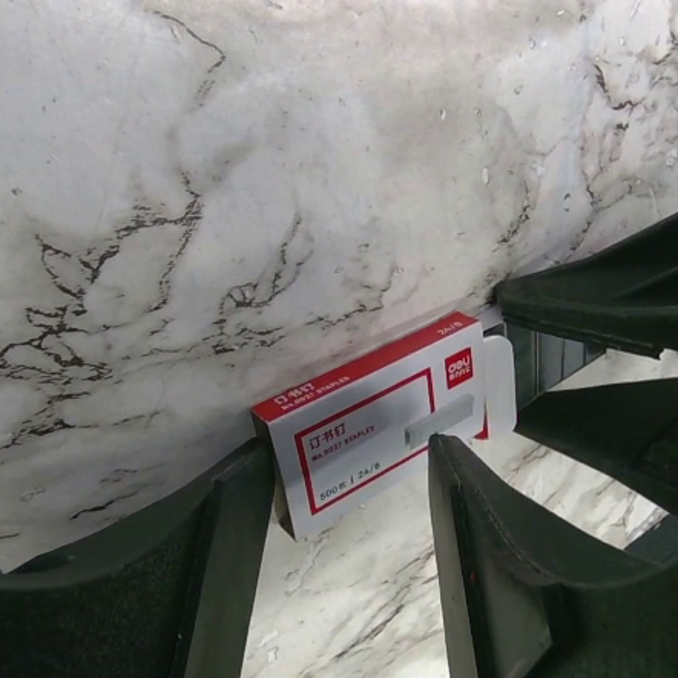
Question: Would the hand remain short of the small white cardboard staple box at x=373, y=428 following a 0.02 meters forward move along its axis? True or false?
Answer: false

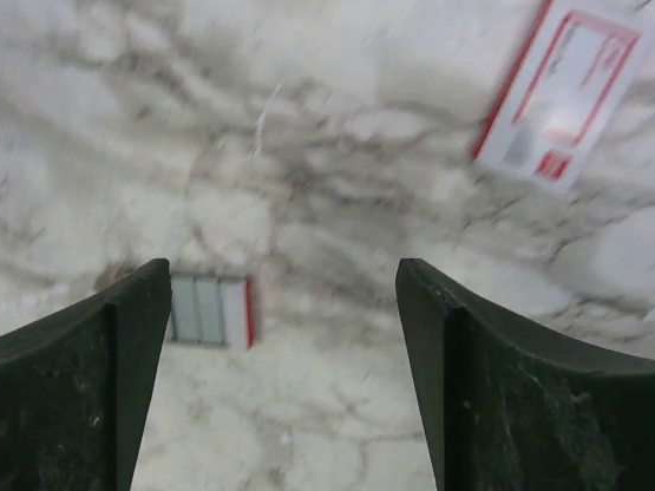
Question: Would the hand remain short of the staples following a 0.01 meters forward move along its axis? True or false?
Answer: true

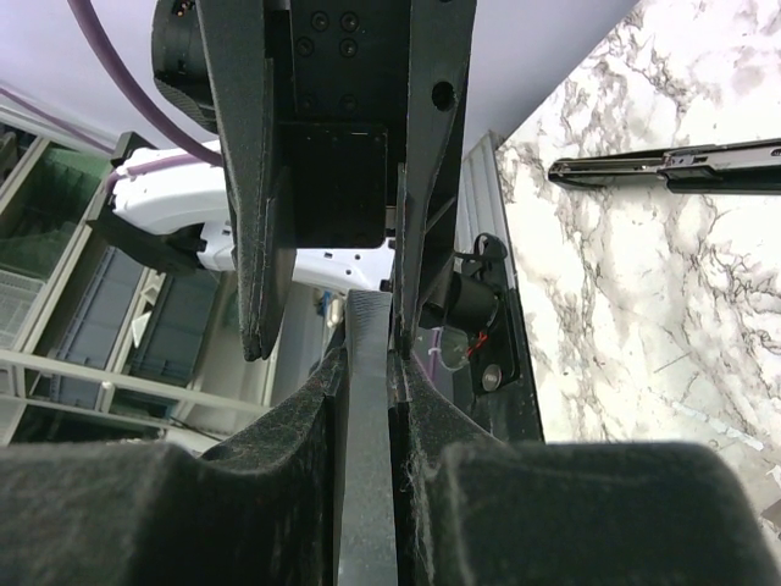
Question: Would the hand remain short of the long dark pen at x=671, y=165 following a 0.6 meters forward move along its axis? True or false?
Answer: false

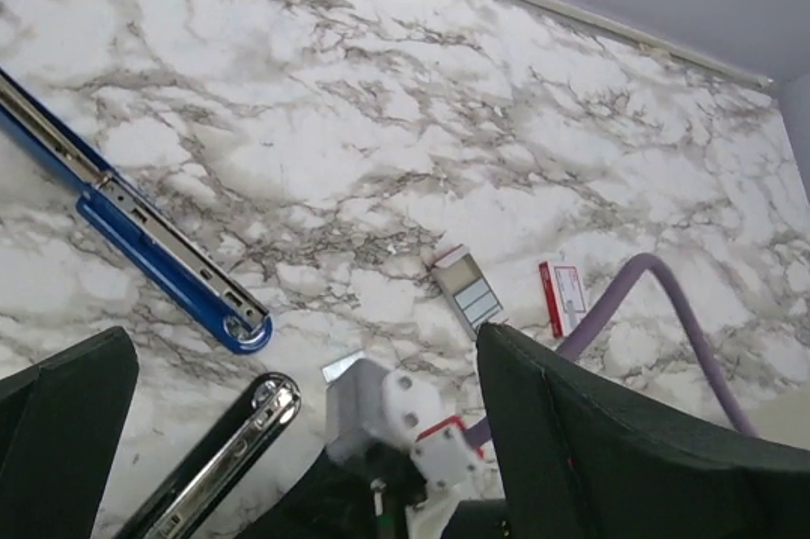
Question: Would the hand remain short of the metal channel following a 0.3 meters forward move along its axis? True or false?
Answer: false

